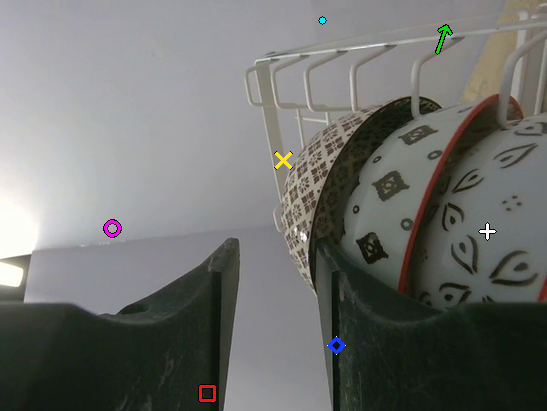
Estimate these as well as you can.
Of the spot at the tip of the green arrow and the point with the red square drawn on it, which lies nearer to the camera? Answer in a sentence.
Pretty sure it's the point with the red square drawn on it.
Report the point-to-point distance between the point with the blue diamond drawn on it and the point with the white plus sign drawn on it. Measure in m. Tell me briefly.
Just about 0.050 m.
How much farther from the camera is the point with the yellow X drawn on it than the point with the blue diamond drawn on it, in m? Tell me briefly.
About 0.228 m further away.
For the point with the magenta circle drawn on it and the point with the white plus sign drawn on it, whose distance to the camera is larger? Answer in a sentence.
The point with the magenta circle drawn on it, by depth.
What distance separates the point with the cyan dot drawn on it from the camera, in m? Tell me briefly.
Looks like 0.288 m.
